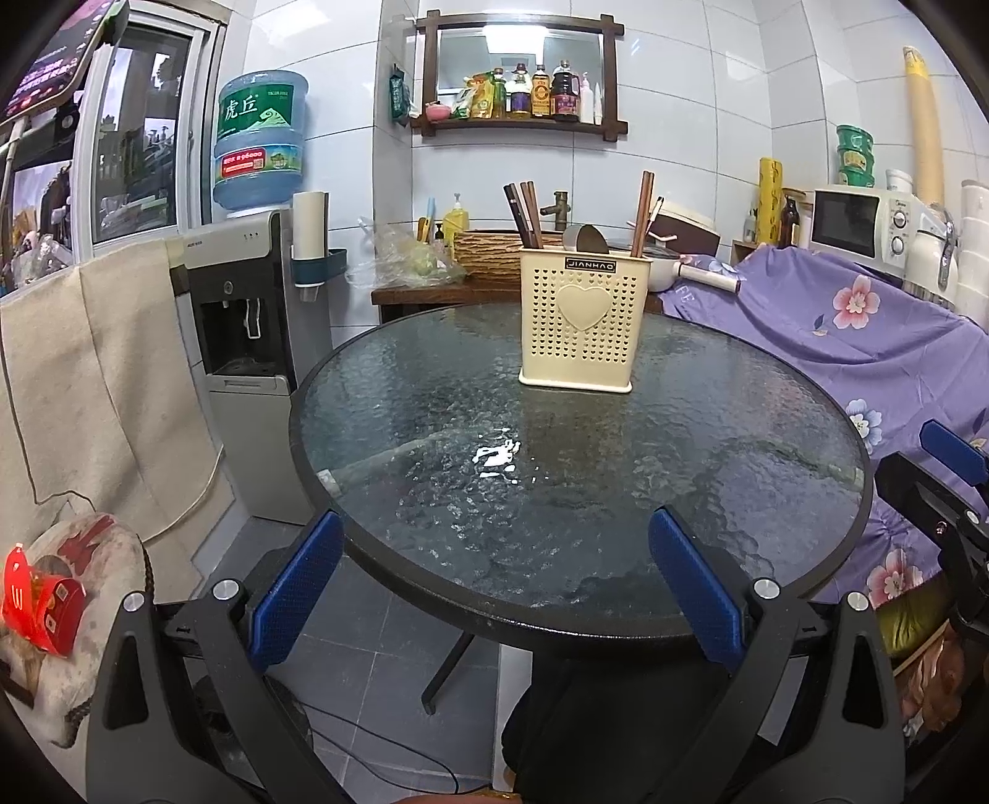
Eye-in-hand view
Grasp planning: width of the cream perforated utensil holder (millimetres)? Answer in JSON. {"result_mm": 129}
What's the distance to the purple flowered cloth from the camera position (millimetres)? Answer in JSON. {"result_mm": 807}
Please determine how far apart the cream perforated utensil holder near [581, 302] and the purple flowered cloth near [805, 294] are. [millimetres] Answer in JSON. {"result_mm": 944}
